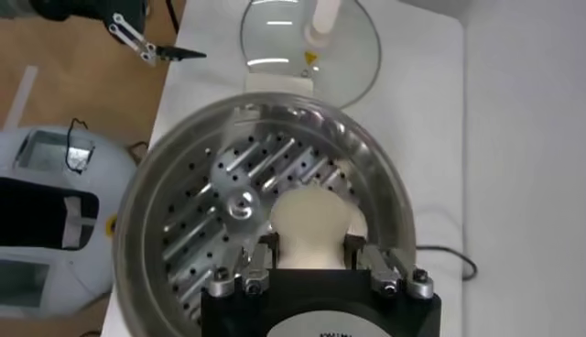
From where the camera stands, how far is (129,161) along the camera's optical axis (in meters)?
0.982

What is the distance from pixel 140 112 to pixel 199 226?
1.097 m

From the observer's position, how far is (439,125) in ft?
2.010

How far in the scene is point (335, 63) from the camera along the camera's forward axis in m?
0.595

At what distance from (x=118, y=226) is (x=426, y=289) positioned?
259mm

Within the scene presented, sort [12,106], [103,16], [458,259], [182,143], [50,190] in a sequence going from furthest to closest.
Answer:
[12,106]
[50,190]
[458,259]
[103,16]
[182,143]

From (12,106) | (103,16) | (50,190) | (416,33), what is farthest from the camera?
(12,106)

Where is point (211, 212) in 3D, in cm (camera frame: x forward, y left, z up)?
(35.2, 10.0, -5.1)

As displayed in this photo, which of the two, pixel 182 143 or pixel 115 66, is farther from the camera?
pixel 115 66

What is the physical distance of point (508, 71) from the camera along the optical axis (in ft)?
1.814

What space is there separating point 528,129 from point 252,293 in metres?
0.549

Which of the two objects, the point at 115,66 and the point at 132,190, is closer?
the point at 132,190

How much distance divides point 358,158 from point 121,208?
259mm

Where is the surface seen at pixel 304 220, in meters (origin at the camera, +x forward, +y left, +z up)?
(0.230, -0.006, -0.039)

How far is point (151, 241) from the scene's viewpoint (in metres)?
0.331

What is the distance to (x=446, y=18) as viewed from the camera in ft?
2.232

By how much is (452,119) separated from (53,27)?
61.38 inches

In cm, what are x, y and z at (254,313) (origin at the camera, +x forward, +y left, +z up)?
(13.0, 1.9, -6.3)

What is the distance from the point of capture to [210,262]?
0.341 meters

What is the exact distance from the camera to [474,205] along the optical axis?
1.873ft

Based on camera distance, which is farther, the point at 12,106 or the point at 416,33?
the point at 12,106

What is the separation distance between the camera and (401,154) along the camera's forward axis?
58.2 centimetres

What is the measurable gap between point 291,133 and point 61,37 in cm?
139.3
